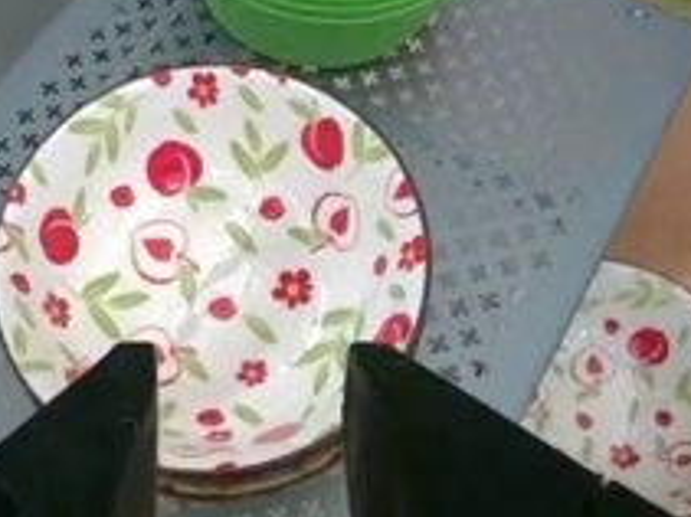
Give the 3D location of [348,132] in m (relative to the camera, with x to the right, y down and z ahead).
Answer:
(0.000, -0.036, 0.306)

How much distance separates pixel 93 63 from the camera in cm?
41.3

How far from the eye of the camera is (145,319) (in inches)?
12.76

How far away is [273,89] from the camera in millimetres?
309

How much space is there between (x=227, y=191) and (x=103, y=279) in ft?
0.158

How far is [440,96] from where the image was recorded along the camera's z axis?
429 millimetres

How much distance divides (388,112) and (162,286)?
0.136 metres

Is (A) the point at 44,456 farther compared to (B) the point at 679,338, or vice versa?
(B) the point at 679,338

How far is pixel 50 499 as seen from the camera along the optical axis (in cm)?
6.9

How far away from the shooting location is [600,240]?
407 mm

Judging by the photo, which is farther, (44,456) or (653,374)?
(653,374)

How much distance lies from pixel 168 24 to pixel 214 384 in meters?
0.177

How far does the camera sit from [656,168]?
621 mm

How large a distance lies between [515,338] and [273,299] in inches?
3.78

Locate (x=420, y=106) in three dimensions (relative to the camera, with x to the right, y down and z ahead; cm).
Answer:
(2.7, -6.0, 42.5)

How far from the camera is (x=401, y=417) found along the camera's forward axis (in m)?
0.091

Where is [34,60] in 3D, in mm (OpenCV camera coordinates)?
(-124, -79, 407)

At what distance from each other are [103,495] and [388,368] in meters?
0.039

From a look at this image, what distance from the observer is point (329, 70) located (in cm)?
42.9
